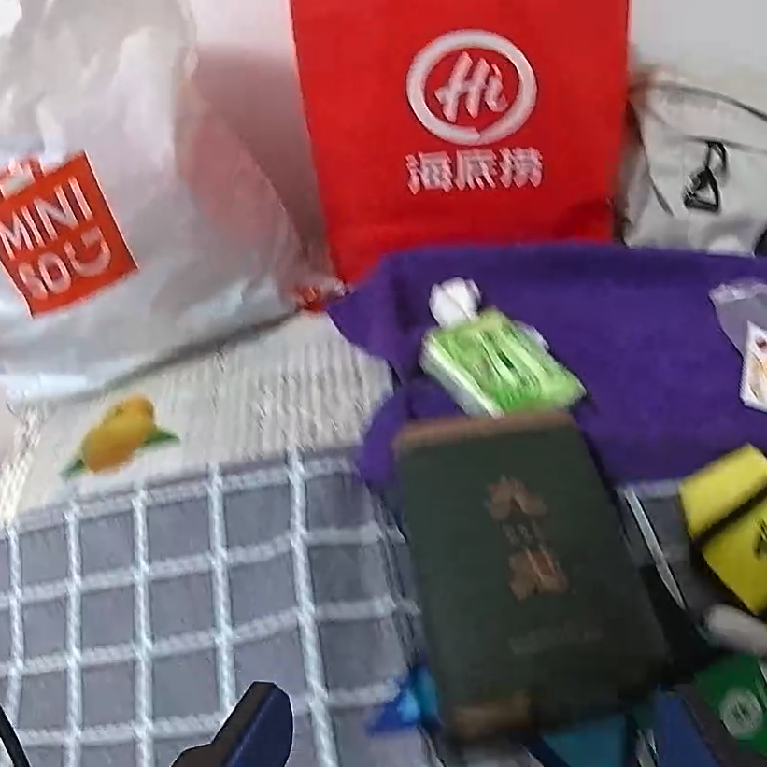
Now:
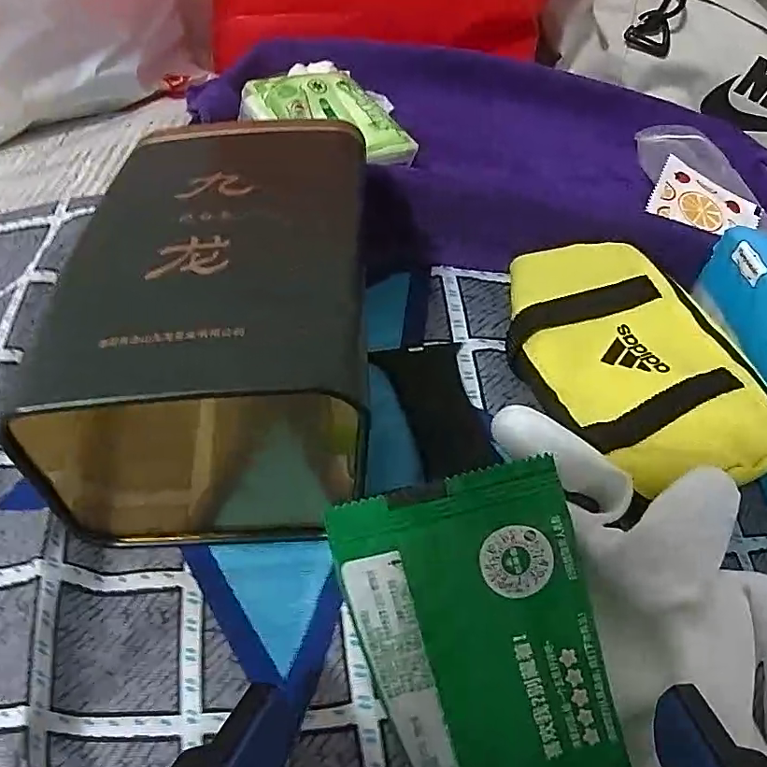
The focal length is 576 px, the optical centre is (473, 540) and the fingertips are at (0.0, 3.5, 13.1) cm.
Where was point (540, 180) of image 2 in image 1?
[664, 381]
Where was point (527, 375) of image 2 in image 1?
[707, 575]
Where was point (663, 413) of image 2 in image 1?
out of view
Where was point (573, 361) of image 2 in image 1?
[737, 560]
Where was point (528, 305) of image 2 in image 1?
[701, 525]
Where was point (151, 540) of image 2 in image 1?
[497, 738]
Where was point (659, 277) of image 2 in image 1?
out of view
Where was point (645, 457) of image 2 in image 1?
out of view
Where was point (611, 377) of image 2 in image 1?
[764, 570]
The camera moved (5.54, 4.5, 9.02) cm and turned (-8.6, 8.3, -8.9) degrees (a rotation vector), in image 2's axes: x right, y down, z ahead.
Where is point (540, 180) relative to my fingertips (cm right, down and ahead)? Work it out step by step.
Match in image 1: (664, 381)
Lens distortion: too large to triangulate
Depth by eye ≈ 24.4 cm
Right of the camera ≈ 3.3 cm
Down from the camera ≈ -17.9 cm
From the fingertips = (right, down, depth) − fingertips = (3.3, -17.9, 24.4) − (0.0, 3.5, 13.1) = (3.3, -21.4, 11.3) cm
Is that point where the fingertips would close? no
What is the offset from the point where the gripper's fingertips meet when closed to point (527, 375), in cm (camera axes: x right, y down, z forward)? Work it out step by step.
Match in image 1: (707, 575)
Lens distortion: too large to triangulate
Depth by eye ≈ 17.9 cm
Right of the camera ≈ 1.7 cm
Down from the camera ≈ -5.3 cm
From the fingertips = (right, down, depth) − fingertips = (1.7, -5.3, 17.9) − (0.0, 3.5, 13.1) = (1.7, -8.8, 4.8) cm
Is that point where the fingertips would close? no
